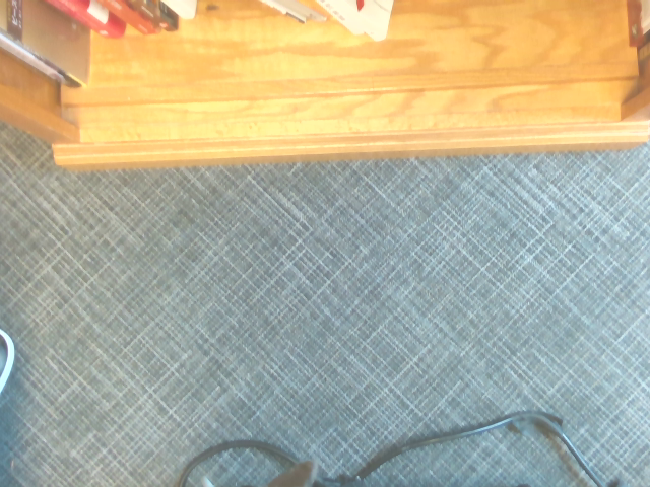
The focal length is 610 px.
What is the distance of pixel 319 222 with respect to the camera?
32.3cm

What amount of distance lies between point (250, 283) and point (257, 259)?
13 mm

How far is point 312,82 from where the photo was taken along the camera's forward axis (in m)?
0.299

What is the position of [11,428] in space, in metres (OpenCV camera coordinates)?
(-0.164, 0.100, 0.323)

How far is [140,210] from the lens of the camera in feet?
1.076

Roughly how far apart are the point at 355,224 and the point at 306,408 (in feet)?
0.323

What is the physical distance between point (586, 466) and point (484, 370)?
0.215ft

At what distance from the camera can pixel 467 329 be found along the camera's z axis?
1.039 ft

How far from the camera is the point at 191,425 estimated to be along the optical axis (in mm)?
320

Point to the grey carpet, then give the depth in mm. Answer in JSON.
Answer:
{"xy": [325, 305], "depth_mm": 321}

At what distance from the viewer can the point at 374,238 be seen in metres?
0.322

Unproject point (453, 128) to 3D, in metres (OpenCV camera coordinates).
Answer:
(0.061, -0.053, 0.299)

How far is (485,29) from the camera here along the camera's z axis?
29.7 centimetres

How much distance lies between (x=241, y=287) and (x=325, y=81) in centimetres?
11.4

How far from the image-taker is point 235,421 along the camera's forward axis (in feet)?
1.042
